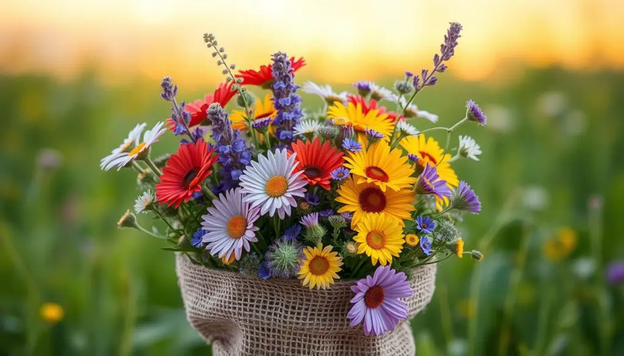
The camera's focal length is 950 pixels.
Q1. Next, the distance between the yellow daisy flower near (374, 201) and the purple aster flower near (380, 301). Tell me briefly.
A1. Estimated: 8.0 centimetres.

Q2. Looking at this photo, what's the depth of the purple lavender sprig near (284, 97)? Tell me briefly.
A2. 79.2 centimetres, roughly.

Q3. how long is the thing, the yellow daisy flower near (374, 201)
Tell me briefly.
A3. Roughly 6.4 centimetres.

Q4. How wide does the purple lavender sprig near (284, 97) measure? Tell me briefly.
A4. About 2.3 centimetres, judging by the image.

